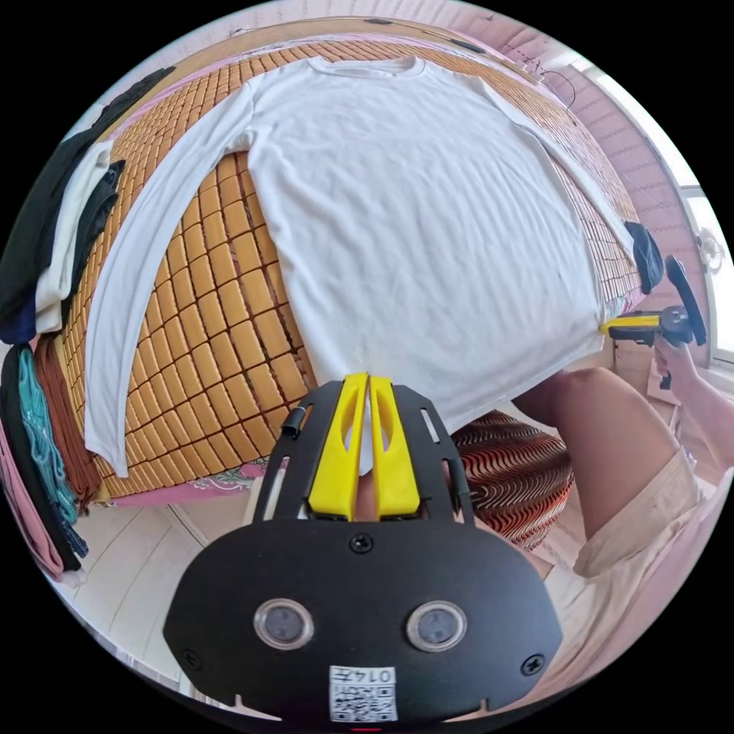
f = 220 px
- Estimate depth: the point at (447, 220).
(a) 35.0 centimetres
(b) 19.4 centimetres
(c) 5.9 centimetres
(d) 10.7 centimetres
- (b) 19.4 centimetres
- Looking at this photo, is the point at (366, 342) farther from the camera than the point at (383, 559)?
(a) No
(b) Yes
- (b) Yes
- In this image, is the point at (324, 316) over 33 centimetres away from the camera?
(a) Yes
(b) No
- (b) No
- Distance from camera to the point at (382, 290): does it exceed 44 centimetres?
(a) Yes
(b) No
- (b) No
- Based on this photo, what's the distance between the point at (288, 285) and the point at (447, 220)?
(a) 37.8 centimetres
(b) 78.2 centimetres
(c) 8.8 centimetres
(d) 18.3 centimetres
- (d) 18.3 centimetres
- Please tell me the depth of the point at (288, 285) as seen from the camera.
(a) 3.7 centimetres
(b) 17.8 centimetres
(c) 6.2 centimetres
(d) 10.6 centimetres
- (b) 17.8 centimetres
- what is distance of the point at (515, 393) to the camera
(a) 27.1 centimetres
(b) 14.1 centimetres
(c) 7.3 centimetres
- (a) 27.1 centimetres
